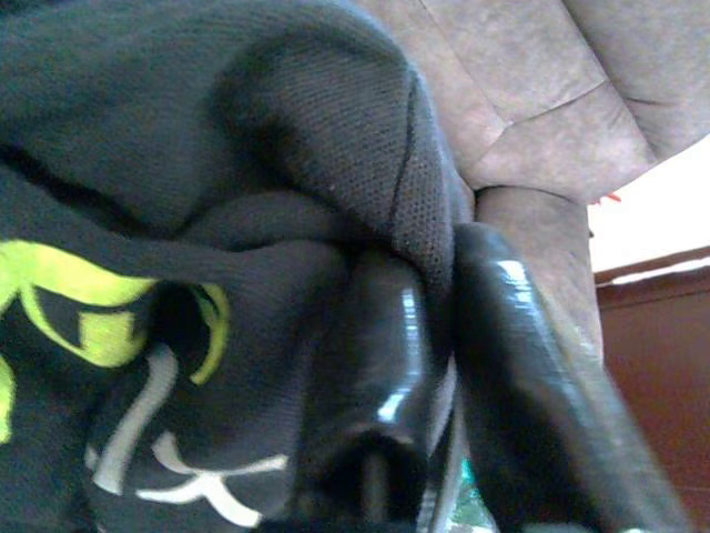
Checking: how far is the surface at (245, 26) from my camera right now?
Roughly 69mm from the viewpoint.
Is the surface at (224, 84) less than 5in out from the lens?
Yes.
